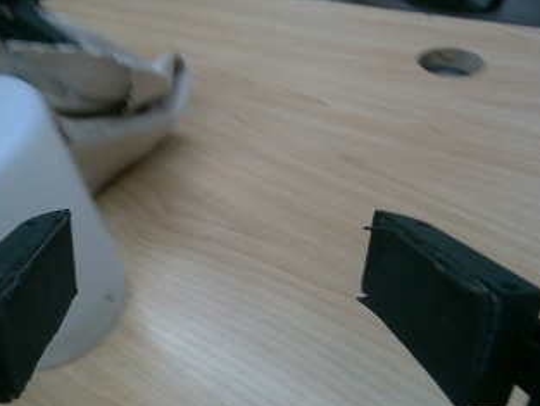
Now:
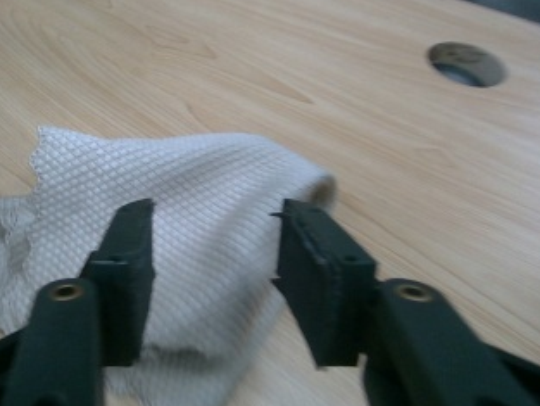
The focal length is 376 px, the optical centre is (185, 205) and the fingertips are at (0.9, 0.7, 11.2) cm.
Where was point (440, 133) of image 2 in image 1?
[430, 112]
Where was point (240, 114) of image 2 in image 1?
[275, 118]
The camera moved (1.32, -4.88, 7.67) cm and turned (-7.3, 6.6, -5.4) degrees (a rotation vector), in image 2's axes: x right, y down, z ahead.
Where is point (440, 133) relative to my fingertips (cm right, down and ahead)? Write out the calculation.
Match in image 1: (430, 112)
Lens distortion: small
Corrected for the turn = (430, 112) rotated by (7.3, -6.6, 5.4) degrees = (389, 89)
Disparity in x = 389 − 440 = -51 px
Pixels from centre = 389 − 185 = 204 px
Depth = (focal length × move right − pixels from centre × move ahead) / disparity = (376 × 1.32 − 204 × 7.67) / (-51) = (496.32 − 1564.68) / (-51) = -1068.36 / (-51) = 20.9 cm
Right of the camera ≈ 14.4 cm
Down from the camera ≈ -4.0 cm
Offset = (right, down, depth) − fingertips = (14.4, -4.0, 20.9) − (0.9, 0.7, 11.2) = (13.5, -4.7, 9.7) cm
Between the fingers? no
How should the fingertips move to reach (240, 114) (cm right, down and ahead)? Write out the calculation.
Match in image 1: (275, 118)
Lens distortion: small
Corrected for the turn = (275, 118) rotated by (7.3, -6.6, 5.4) degrees = (243, 75)
Disparity in y = 75 − 114 = -39 px
Pixels from centre = 75 − 205 = -130 px
Depth = (focal length × move down − pixels from centre × move ahead) / disparity = (376 × (-4.88) − (-130) × 7.67) / (-39) = (-1834.88 − (-997.1)) / (-39) = -837.78 / (-39) = 21.5 cm
Right of the camera = (x − centre x) × depth / focal length = (240 − 185) × 21.5 / 376 = 3.1 cm
Down from the camera = (y − centre y) × depth / focal length = (114 − 205) × 21.5 / 376 = -5.2 cm
Offset = (right, down, depth) − fingertips = (3.1, -5.2, 21.5) − (0.9, 0.7, 11.2) = (2.2, -5.9, 10.3) cm
Between the fingers? no
